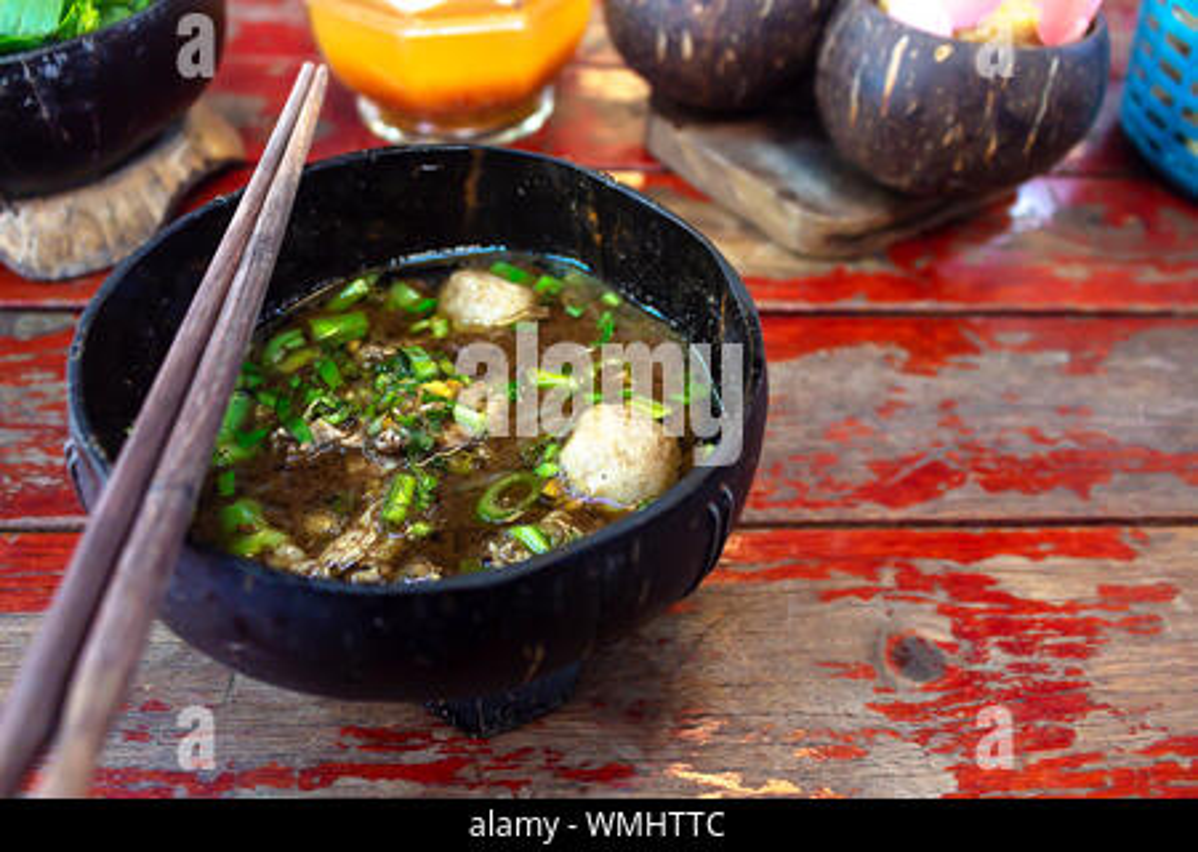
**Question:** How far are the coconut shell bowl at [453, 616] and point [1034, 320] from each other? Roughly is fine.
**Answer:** Approximately 10in

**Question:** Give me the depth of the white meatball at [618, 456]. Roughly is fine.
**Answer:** Approximately 15in

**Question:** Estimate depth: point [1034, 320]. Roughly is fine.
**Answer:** Approximately 20in

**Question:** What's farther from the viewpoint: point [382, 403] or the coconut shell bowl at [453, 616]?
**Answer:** Point [382, 403]

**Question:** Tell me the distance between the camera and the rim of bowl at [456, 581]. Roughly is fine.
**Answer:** Approximately 12in

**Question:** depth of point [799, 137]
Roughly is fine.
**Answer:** Approximately 22in

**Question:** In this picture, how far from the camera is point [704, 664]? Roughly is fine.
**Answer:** Approximately 16in

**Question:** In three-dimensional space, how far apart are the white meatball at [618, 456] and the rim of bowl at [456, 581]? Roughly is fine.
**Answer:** Approximately 3in

